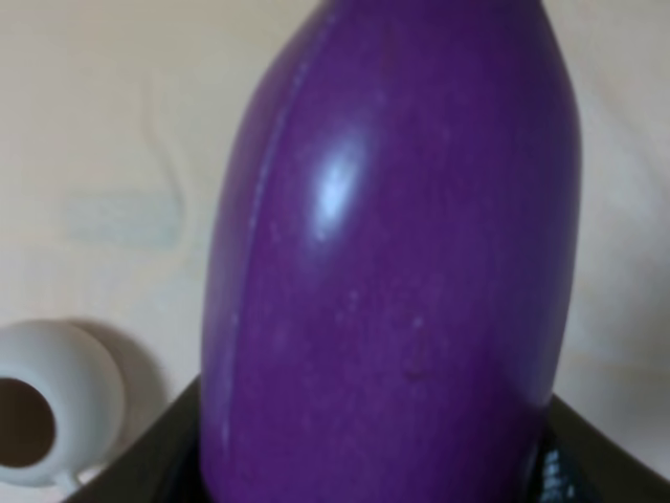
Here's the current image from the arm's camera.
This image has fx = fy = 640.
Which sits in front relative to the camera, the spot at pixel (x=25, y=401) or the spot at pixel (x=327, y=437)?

It looks like the spot at pixel (x=327, y=437) is nearer.

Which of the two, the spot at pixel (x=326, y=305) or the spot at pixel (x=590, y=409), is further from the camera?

The spot at pixel (x=590, y=409).

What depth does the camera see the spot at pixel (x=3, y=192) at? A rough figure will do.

36 cm from the camera.

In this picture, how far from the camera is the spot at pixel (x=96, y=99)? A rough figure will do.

The spot at pixel (x=96, y=99) sits about 35 cm away.

